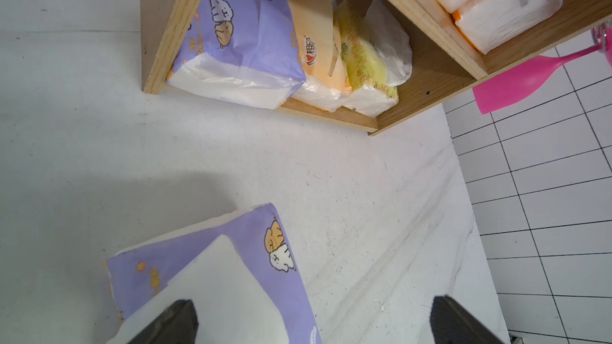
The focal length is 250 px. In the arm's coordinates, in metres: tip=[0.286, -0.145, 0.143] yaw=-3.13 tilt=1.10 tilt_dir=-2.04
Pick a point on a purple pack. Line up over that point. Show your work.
Purple pack: pixel (148, 264)
Spot straight below the gripper: (238, 302)
Error right in the image ≈ -0.042 m
Error up in the image ≈ 0.016 m
Image right, in the arm's axes = (cos(yaw), sin(yaw)) = (cos(-3.13), sin(-3.13)) = (-1.000, -0.012)
Image up, in the arm's axes = (-sin(yaw), cos(yaw)) = (0.012, -1.000)
Move = error right × image right + error up × image up = -0.042 × (-1.000, -0.012) + 0.016 × (0.012, -1.000) = (0.042, -0.015) m
Target = tip + move = (0.286, -0.145) + (0.042, -0.015) = (0.328, -0.160) m
Length of the move = √(0.042² + (-0.015)²) = 0.045 m
Already lined up (within 0.02 m)? 0.045 ≥ 0.02, so no
